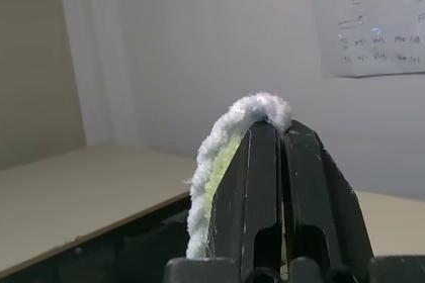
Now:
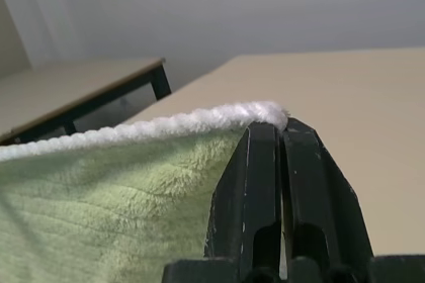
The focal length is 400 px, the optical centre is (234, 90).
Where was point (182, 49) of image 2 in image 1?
hidden
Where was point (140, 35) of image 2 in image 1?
[204, 130]
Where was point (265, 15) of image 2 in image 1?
[349, 135]
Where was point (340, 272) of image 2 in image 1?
on the gripper
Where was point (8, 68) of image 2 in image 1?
[65, 142]
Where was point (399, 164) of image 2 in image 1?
out of view
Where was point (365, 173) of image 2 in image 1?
out of view
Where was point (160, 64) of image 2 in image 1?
hidden
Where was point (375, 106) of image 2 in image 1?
out of view
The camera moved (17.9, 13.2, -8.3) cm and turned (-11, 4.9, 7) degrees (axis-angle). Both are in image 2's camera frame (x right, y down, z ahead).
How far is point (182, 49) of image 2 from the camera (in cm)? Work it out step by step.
Same point in image 1: hidden, so can't triangulate
Estimated depth ≈ 199.7 cm
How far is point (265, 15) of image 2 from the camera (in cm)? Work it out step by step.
Same point in image 1: (349, 135)
Lens distortion: small
With the camera's turn undone = (349, 135) rotated by (11, -4.9, -7) degrees = (313, 46)
Parallax in x = 313 − 265 = 48 px
Pixels from centre = 313 − 234 = 79 px
Depth = (focal length × move right − pixels from centre × move ahead) ÷ parallax = (400 × 17.9 − 79 × (-8.3)) ÷ 48 = (7160 − (-655.7)) ÷ 48 = 7815.7 ÷ 48 = 162.8 cm
